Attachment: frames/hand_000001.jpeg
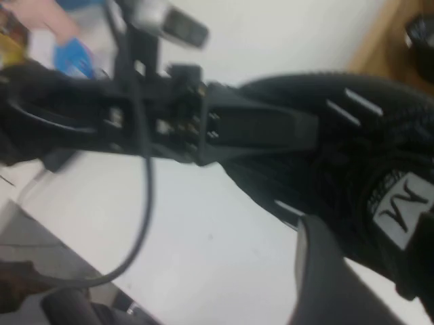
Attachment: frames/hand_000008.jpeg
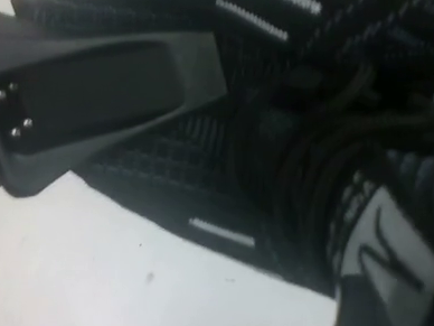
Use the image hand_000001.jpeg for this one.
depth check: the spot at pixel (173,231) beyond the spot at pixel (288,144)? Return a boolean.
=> True
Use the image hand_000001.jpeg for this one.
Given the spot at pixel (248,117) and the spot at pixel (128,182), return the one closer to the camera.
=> The spot at pixel (248,117).
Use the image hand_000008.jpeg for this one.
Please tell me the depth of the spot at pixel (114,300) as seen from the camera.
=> Roughly 56.1 cm.
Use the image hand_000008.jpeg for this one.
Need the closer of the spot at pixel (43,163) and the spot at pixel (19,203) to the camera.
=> The spot at pixel (43,163).
